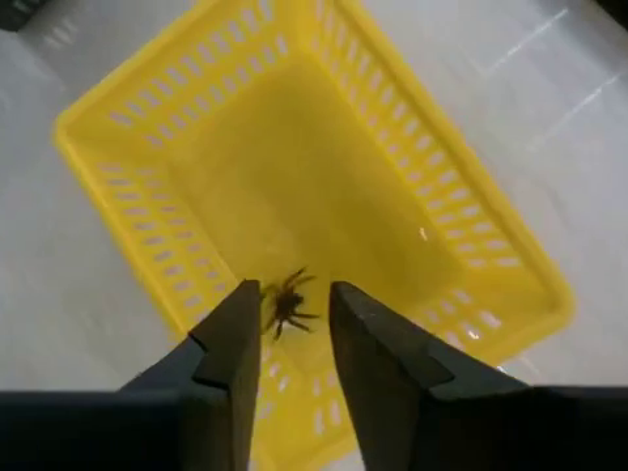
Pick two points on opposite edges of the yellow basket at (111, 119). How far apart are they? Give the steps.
Physical size ≈ 11.3 cm
Edge pixels: (167, 319), (444, 116)
Size in the image = sqrt((444 - 167)^2 + (319 - 116)^2) = 343 px
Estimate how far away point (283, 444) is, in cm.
15.0
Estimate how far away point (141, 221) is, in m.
0.17
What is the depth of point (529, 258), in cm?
13.1
